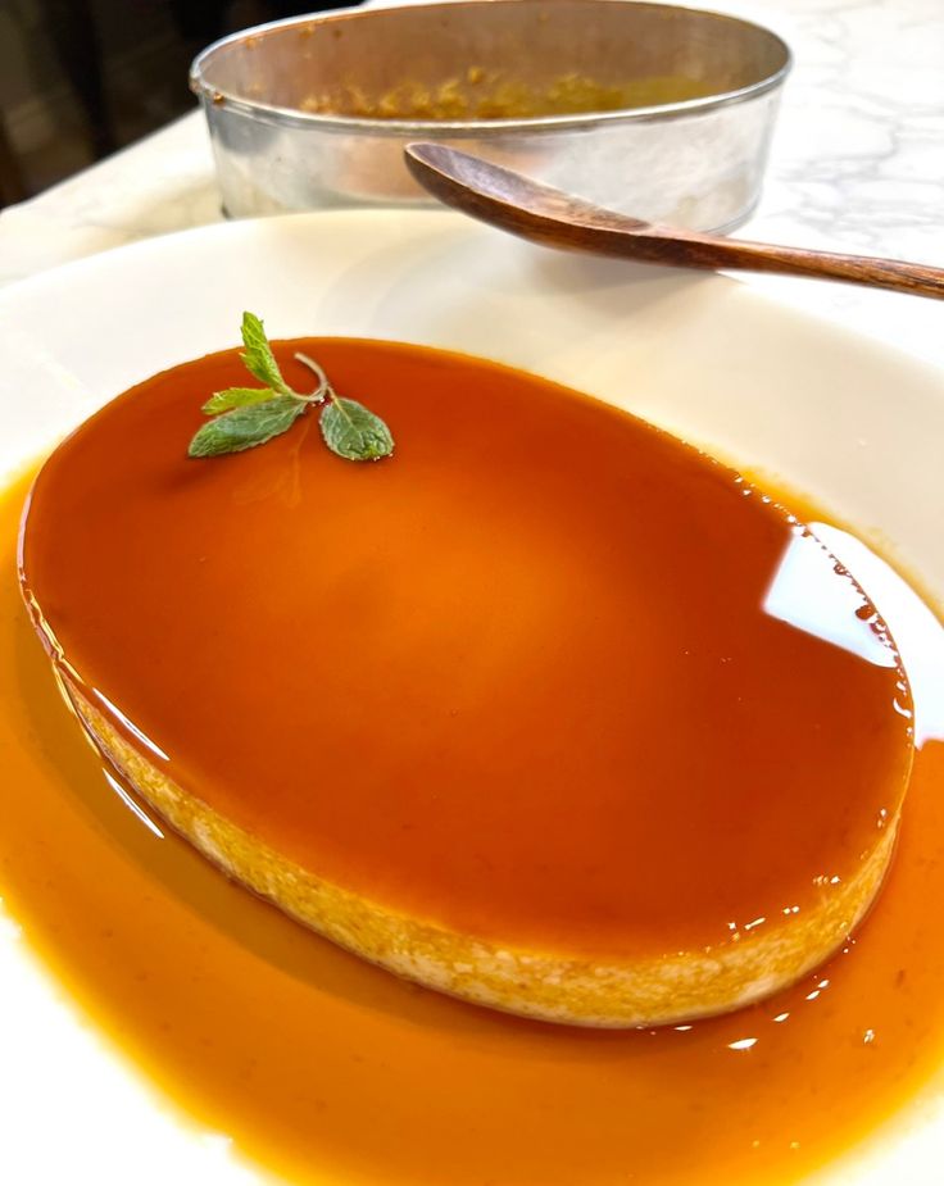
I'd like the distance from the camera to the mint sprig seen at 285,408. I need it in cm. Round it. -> 35
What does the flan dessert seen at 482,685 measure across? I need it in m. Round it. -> 0.11
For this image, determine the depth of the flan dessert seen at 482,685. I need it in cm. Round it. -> 30
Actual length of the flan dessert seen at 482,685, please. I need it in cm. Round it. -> 17
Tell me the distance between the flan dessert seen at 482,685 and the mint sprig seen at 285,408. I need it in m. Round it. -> 0.09
